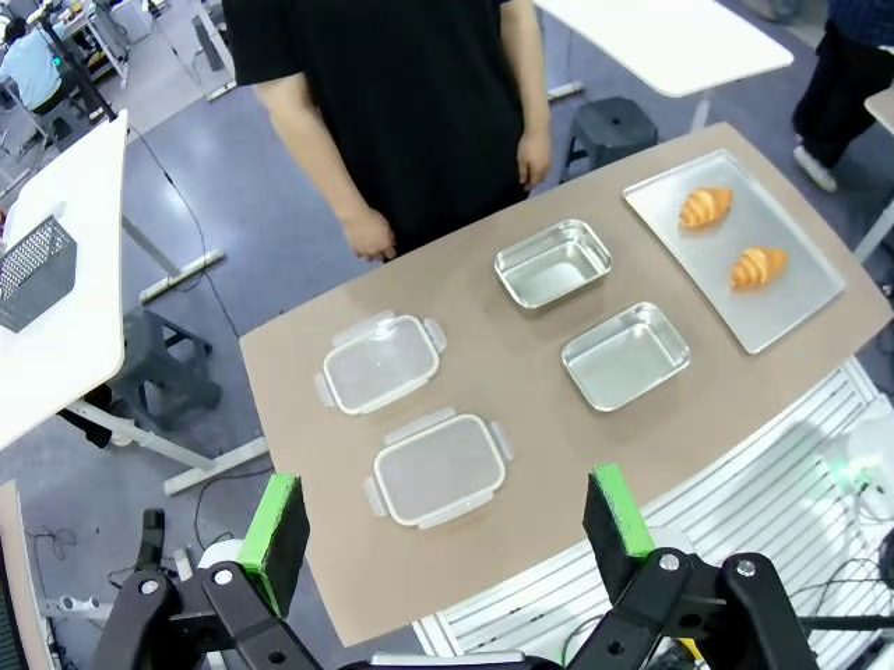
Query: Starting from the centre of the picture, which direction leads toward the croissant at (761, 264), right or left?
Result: Right
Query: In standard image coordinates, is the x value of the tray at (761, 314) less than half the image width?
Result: No
